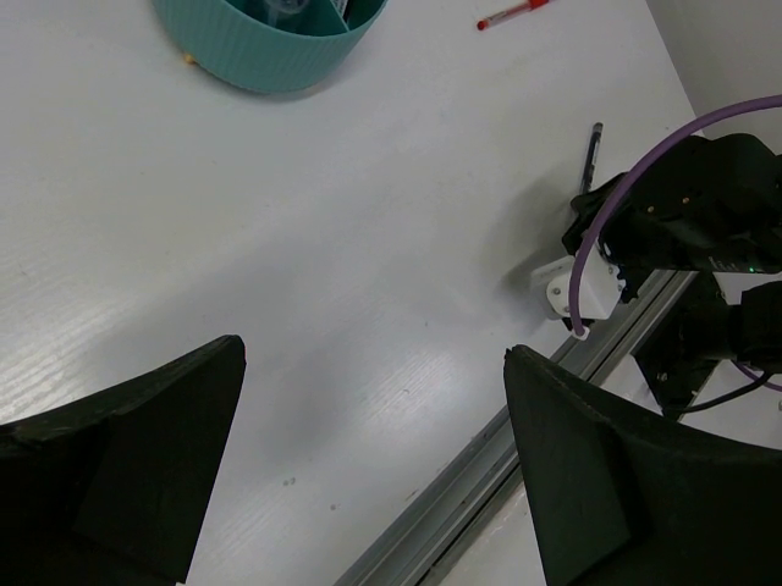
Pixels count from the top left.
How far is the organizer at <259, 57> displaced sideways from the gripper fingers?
left by 3.1 inches
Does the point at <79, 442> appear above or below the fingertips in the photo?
below
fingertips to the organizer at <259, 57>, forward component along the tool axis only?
8.7 inches
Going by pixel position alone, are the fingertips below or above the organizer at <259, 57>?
below
